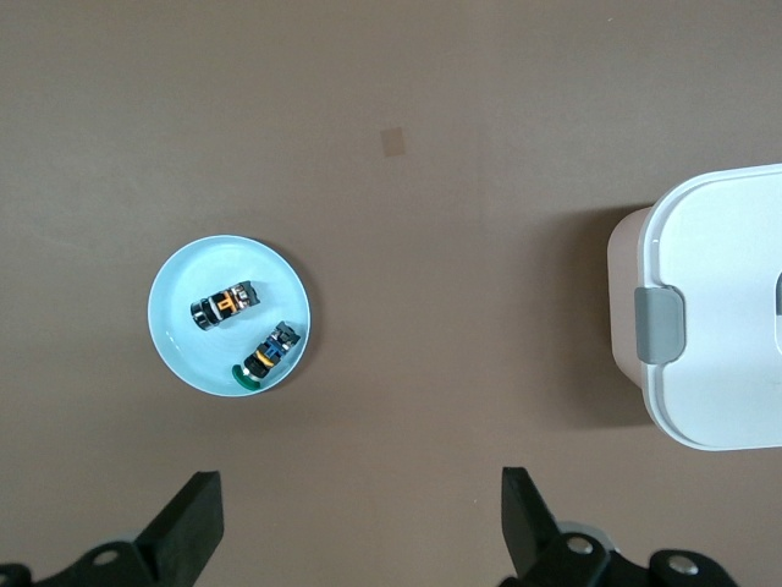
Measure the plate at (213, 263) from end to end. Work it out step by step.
True span ≈ 18.5 cm
Edge pixels: (148, 315), (309, 315)
Span in the image = 309 - 148 = 161 px
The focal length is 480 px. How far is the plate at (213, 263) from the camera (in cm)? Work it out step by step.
Depth = focal length * true span / span in the image = 480 * 18.5 / 161 = 55.2 cm
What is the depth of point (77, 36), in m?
0.524
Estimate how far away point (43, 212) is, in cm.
54.7
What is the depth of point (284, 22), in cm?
51.7
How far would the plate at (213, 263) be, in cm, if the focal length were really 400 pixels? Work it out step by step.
Depth = focal length * true span / span in the image = 400 * 18.5 / 161 = 46.0 cm
